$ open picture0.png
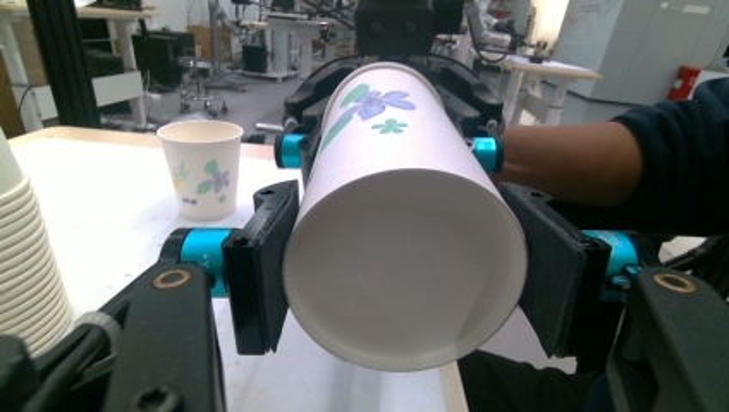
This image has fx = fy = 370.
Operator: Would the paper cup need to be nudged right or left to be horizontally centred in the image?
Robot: Right.
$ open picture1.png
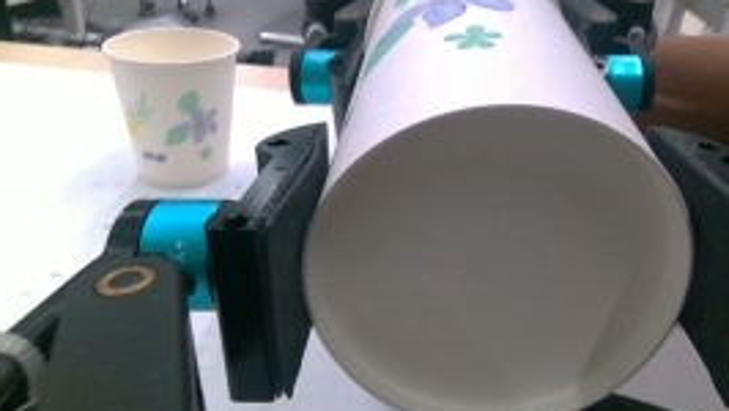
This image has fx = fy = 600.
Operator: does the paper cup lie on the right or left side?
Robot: Left.
